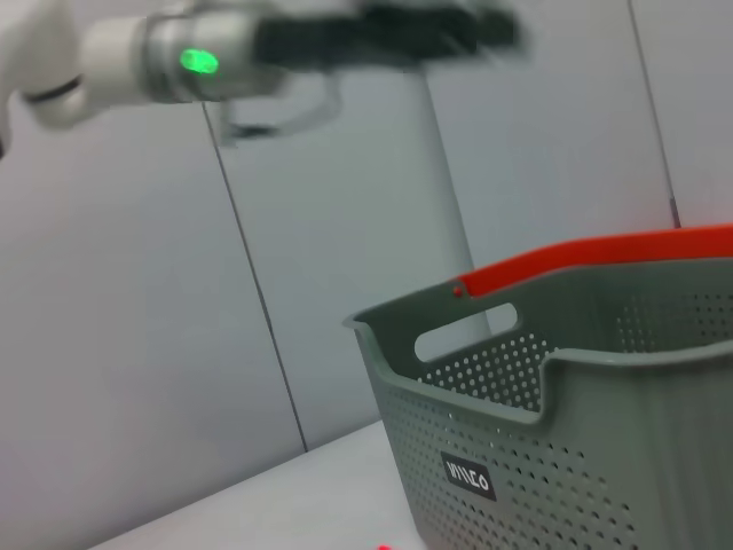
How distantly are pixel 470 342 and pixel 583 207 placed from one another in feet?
1.167

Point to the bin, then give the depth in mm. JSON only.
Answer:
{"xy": [573, 460], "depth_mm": 331}

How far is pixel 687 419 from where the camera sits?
27.3cm

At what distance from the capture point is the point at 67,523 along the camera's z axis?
79.7cm

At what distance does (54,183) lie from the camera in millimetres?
782

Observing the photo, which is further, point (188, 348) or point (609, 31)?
point (188, 348)

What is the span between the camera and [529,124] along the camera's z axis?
0.736 meters

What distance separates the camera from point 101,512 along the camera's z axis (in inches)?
31.94

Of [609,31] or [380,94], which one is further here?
[380,94]

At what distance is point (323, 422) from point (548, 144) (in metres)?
0.454

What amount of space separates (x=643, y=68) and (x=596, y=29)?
6.4 cm

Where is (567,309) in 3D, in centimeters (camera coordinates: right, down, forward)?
(18.1, 3.1, 65.1)

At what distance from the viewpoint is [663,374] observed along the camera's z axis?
26.9 cm

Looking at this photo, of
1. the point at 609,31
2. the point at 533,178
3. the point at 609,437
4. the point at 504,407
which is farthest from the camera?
the point at 533,178

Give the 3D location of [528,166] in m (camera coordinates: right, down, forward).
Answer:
(0.169, -0.120, 0.760)

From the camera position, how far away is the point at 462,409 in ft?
1.308

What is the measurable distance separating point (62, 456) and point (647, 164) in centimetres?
68.7

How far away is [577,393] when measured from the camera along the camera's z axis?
12.12 inches
